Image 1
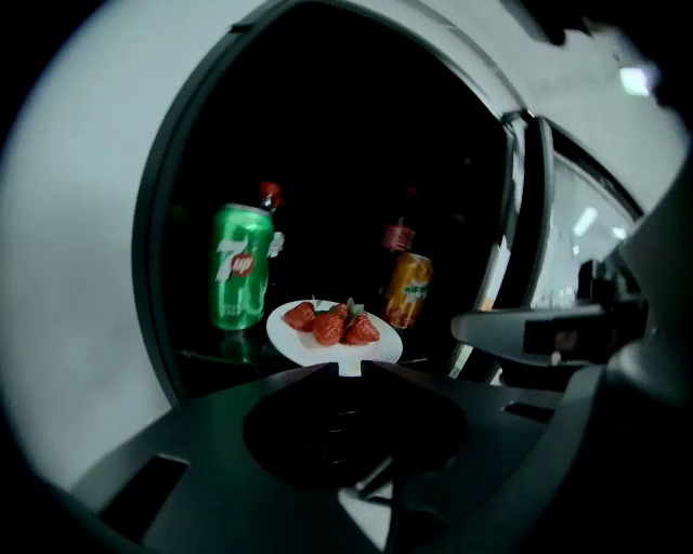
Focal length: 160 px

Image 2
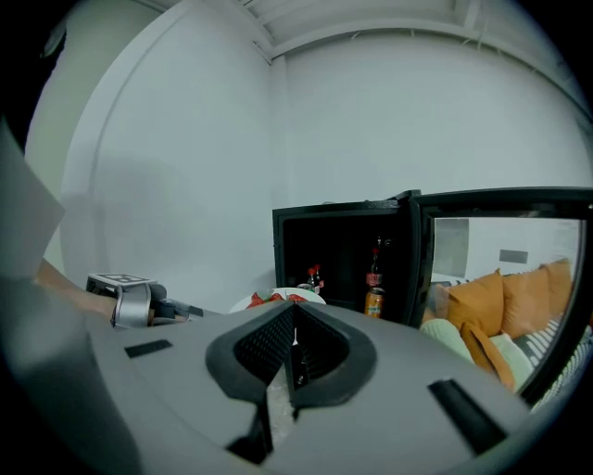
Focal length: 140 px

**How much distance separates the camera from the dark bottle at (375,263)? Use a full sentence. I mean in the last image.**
The dark bottle at (375,263) lies at roughly 42.4 cm from the camera.

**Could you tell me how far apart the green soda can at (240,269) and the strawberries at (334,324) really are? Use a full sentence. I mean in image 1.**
The segment joining the green soda can at (240,269) and the strawberries at (334,324) has a length of 9.5 cm.

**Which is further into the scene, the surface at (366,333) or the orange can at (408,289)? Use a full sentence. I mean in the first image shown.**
Checking the surface at (366,333) against the orange can at (408,289), the farther from the camera turns out to be the orange can at (408,289).

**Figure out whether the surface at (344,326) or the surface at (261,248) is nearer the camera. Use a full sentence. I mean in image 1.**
Looking at the surface at (261,248) and the surface at (344,326), the camera sits closer to the surface at (261,248).

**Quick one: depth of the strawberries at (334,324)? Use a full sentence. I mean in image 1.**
The strawberries at (334,324) lies at roughly 14.8 cm from the camera.

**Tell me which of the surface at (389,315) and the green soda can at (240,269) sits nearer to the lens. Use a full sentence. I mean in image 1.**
Depth-wise, of the surface at (389,315) and the green soda can at (240,269), the nearer is the green soda can at (240,269).

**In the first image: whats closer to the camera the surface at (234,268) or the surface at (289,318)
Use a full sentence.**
Of the surface at (234,268) and the surface at (289,318), the shallower in depth is the surface at (234,268).

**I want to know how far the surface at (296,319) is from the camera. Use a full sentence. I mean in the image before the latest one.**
The surface at (296,319) has a depth from the camera of 16.1 cm.

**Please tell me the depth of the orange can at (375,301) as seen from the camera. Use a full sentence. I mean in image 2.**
The camera sees the orange can at (375,301) at a depth of 35.6 cm.

